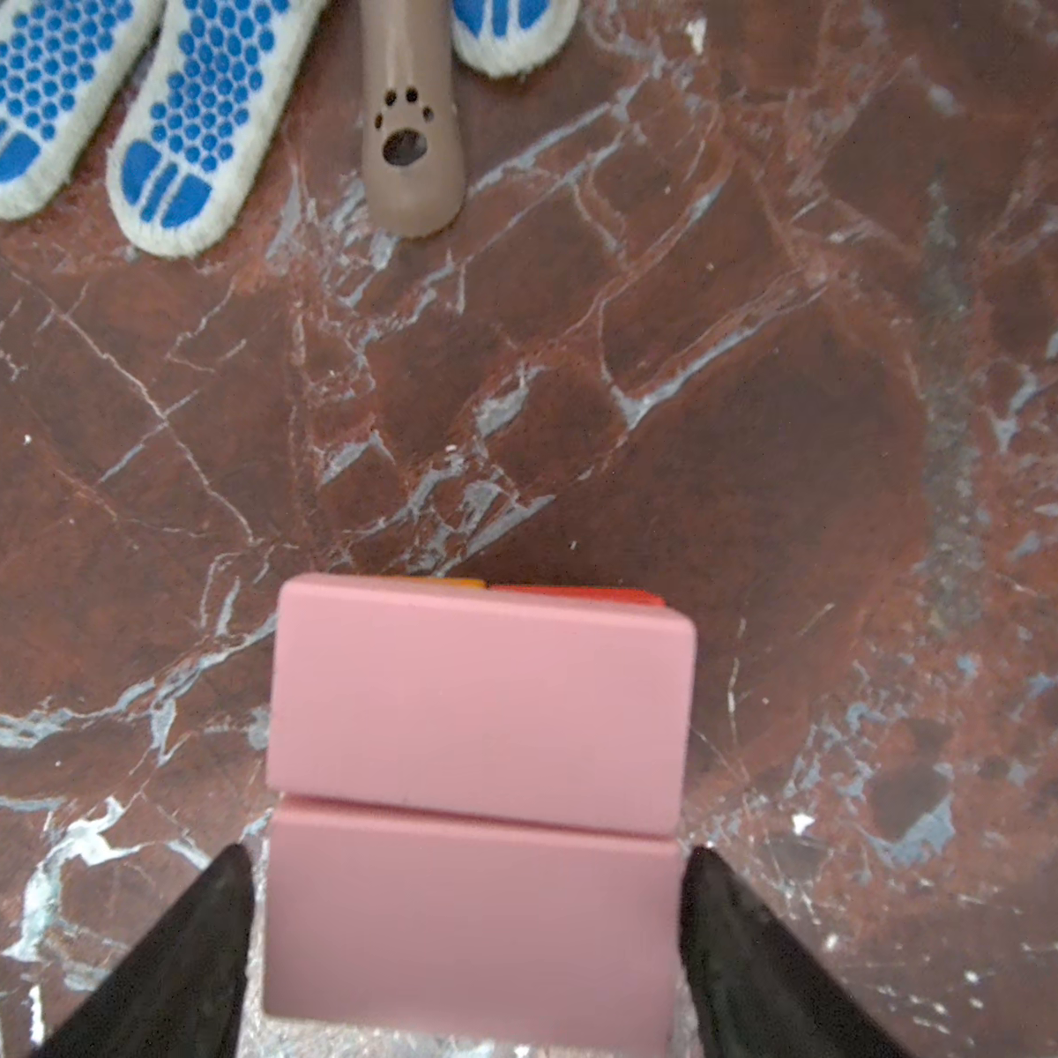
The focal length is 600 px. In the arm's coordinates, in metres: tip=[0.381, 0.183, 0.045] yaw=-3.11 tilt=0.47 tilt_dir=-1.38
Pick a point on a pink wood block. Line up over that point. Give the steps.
Pink wood block: pixel (450, 699)
Going straight down, the gripper lands at: (454, 874)
Offset right in the image ≈ 0.000 m
Offset up in the image ≈ 0.028 m
Image right, in the arm's axes = (cos(yaw), sin(yaw)) = (cos(-3.11), sin(-3.11)) = (-1.000, -0.032)
Image up, in the arm's axes = (-sin(yaw), cos(yaw)) = (0.032, -1.000)
Move = offset right × image right + offset up × image up = 0.000 × (-1.000, -0.032) + 0.028 × (0.032, -1.000) = (0.001, -0.028) m
Goal = tip + move = (0.381, 0.183) + (0.001, -0.028) = (0.382, 0.155) m
Length of the move = √(0.001² + (-0.028)²) = 0.028 m
Lined up already (within 0.02 m)? 0.028 ≥ 0.02, so no
